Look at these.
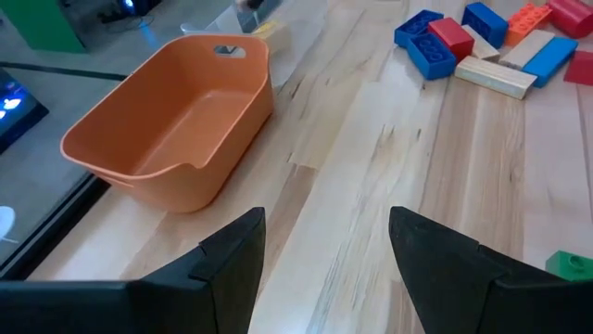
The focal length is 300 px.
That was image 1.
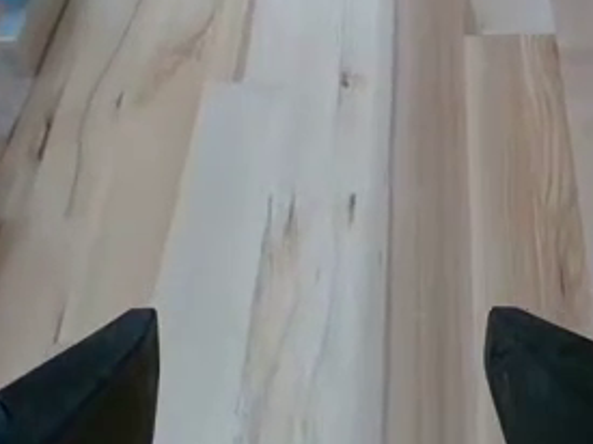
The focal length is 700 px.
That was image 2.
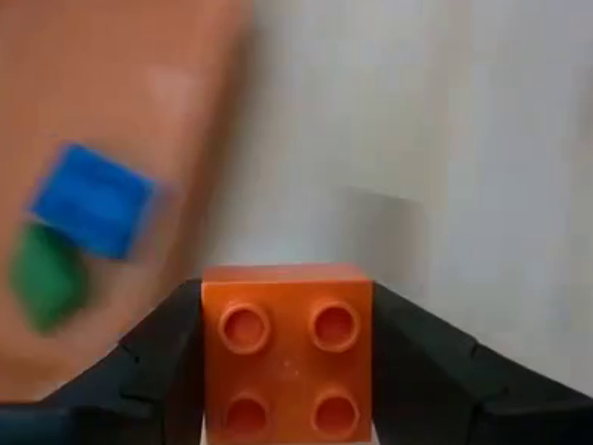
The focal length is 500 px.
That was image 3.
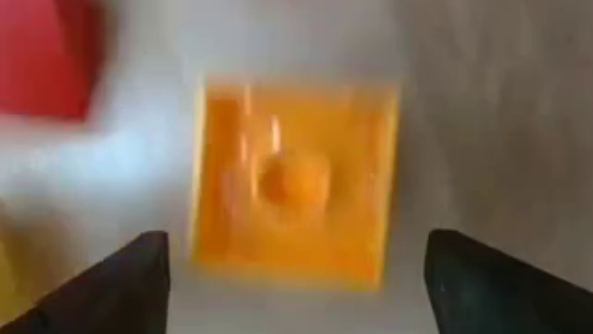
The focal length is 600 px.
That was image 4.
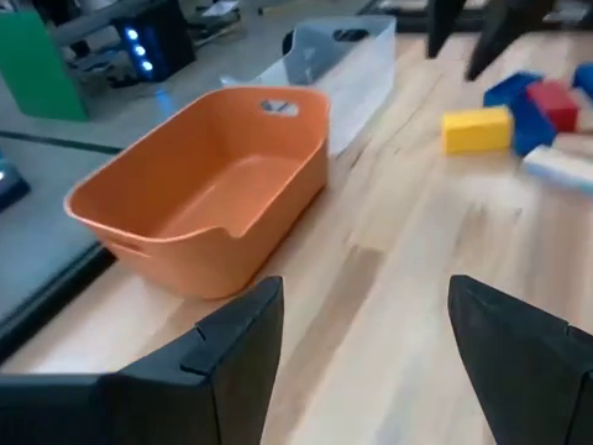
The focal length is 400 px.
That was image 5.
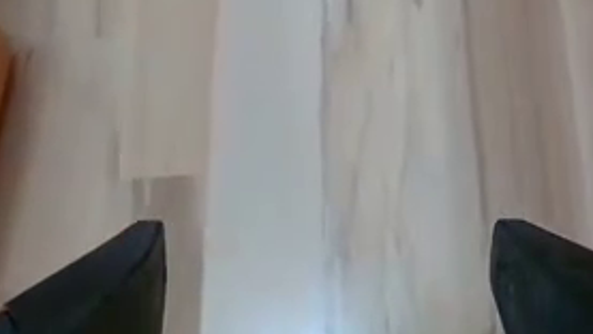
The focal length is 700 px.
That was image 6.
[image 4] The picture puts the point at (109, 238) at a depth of 12 cm.
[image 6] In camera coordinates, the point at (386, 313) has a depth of 23 cm.
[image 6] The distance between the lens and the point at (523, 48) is 25 cm.
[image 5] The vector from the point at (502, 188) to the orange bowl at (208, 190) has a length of 28 cm.
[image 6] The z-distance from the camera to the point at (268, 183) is 25 cm.
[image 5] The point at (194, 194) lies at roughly 41 cm from the camera.
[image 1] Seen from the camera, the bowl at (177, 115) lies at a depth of 39 cm.
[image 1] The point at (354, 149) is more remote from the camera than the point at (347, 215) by 5 cm.
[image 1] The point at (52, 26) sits 256 cm from the camera.
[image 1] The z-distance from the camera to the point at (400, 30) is 40 cm.
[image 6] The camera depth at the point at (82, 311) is 7 cm.
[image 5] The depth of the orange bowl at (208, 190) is 42 cm.
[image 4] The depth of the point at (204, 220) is 11 cm.
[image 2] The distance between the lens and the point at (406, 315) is 28 cm.
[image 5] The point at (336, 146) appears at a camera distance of 42 cm.
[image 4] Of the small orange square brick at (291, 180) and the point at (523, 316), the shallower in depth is the point at (523, 316).
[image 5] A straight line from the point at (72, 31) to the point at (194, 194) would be 313 cm long.
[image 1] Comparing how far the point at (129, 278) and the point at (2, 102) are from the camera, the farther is the point at (2, 102).
